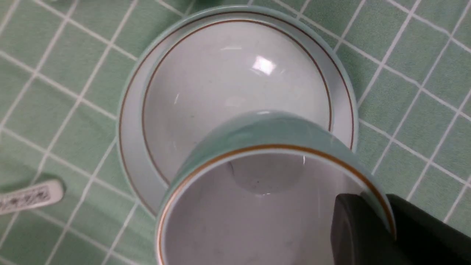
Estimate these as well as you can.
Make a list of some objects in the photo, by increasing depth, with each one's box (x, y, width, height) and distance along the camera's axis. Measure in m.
white plate: [118, 7, 240, 208], 0.253 m
white plastic stick: [0, 180, 64, 35], 0.259 m

